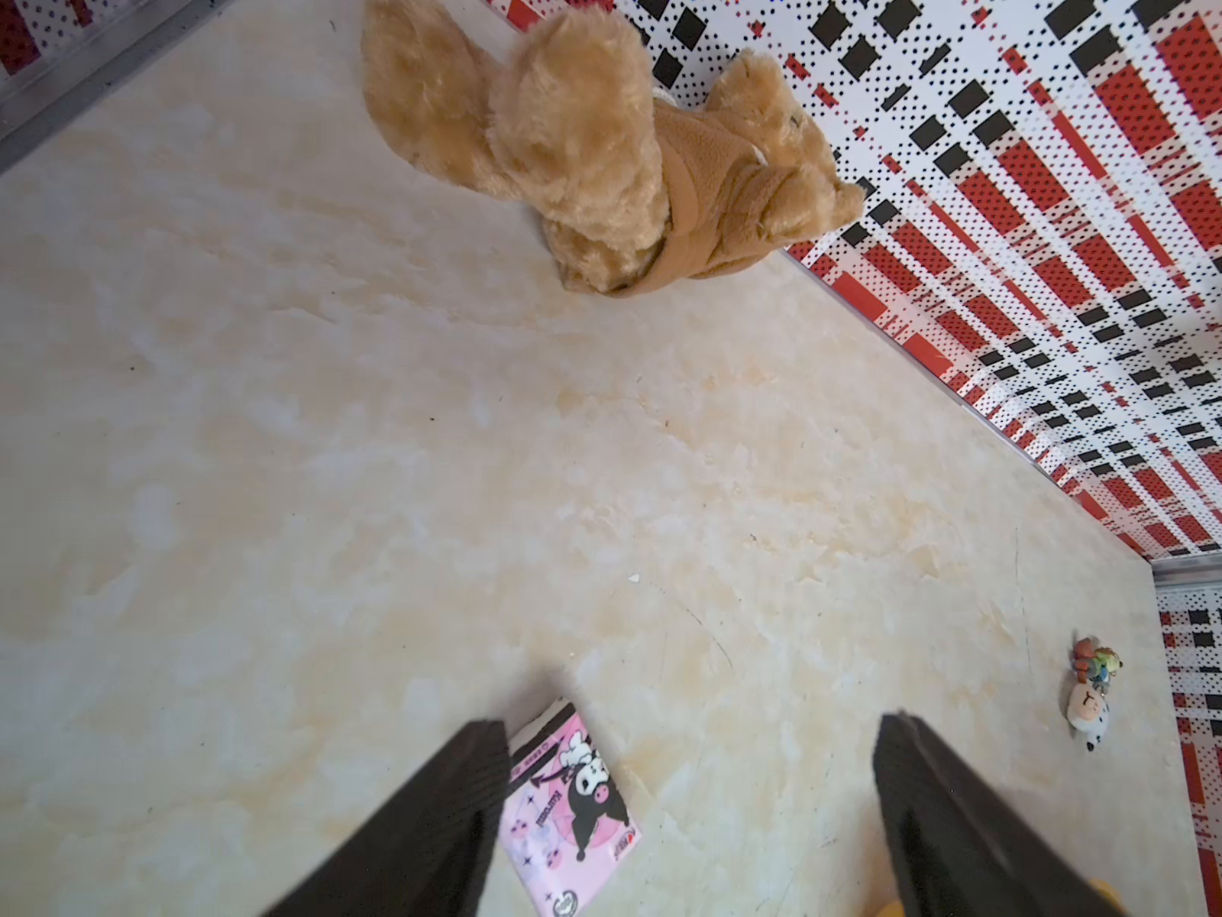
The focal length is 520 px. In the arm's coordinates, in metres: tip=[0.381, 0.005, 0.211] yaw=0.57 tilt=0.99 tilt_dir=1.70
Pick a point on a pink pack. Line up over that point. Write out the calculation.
Pink pack: at (568, 832)
Spot straight below the gripper: (467, 702)
Offset right in the image ≈ 0.047 m
Offset up in the image ≈ -0.051 m
Image right, in the arm's axes = (cos(yaw), sin(yaw)) = (cos(0.57), sin(0.57)) = (0.842, 0.540)
Image up, in the arm's axes = (-sin(yaw), cos(yaw)) = (-0.540, 0.842)
Move = offset right × image right + offset up × image up = 0.047 × (0.842, 0.540) + (-0.051) × (-0.540, 0.842) = (0.067, -0.018) m
Goal = tip + move = (0.381, 0.005) + (0.067, -0.018) = (0.448, -0.013) m
Length of the move = √(0.067² + (-0.018)²) = 0.069 m
Already lined up (within 0.02 m)? 0.069 ≥ 0.02, so no
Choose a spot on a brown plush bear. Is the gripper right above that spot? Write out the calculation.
Brown plush bear: at (664, 192)
Spot straight below the gripper: (467, 702)
Offset right in the image ≈ 0.042 m
Offset up in the image ≈ 0.233 m
Image right, in the arm's axes = (cos(yaw), sin(yaw)) = (cos(0.57), sin(0.57)) = (0.842, 0.540)
Image up, in the arm's axes = (-sin(yaw), cos(yaw)) = (-0.540, 0.842)
Move = offset right × image right + offset up × image up = 0.042 × (0.842, 0.540) + 0.233 × (-0.540, 0.842) = (-0.090, 0.219) m
Goal = tip + move = (0.381, 0.005) + (-0.090, 0.219) = (0.291, 0.224) m
Length of the move = √((-0.090)² + 0.219²) = 0.237 m
Lined up (within 0.02 m)? 0.237 ≥ 0.02, so no
